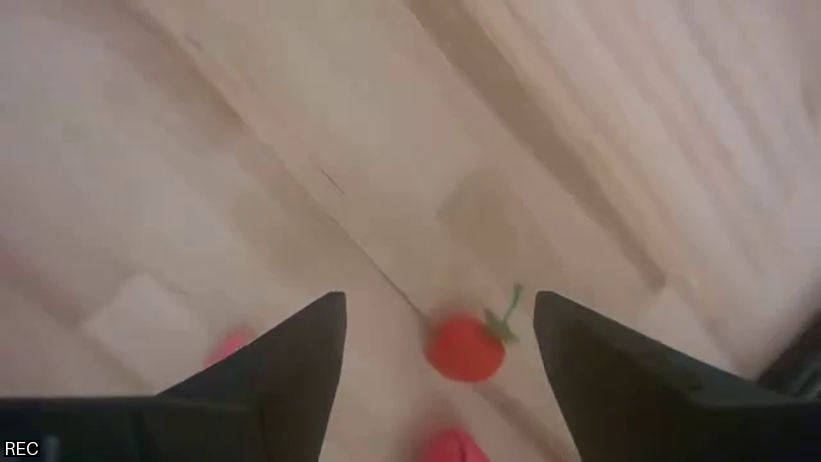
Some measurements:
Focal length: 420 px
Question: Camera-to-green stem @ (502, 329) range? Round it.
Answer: 26 centimeters.

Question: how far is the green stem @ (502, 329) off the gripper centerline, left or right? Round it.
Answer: Right 5 centimeters.

